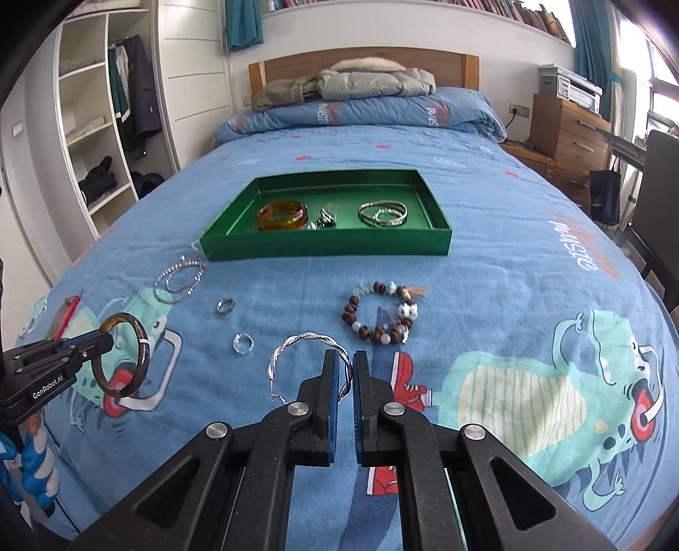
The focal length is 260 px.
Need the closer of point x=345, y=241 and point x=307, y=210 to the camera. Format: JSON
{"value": "point x=345, y=241"}

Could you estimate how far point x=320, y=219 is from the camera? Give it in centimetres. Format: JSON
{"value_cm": 33.5}

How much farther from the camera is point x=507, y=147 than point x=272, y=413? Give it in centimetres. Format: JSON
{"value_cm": 106.8}

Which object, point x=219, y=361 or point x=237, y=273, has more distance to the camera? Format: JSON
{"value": "point x=237, y=273"}

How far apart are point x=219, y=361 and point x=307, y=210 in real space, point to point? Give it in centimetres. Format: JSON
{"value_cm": 24.0}

